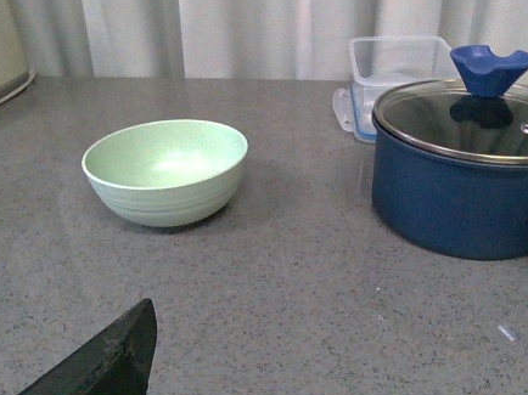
What's the green bowl @ 164,170's width?
Answer: Just about 12.2 centimetres.
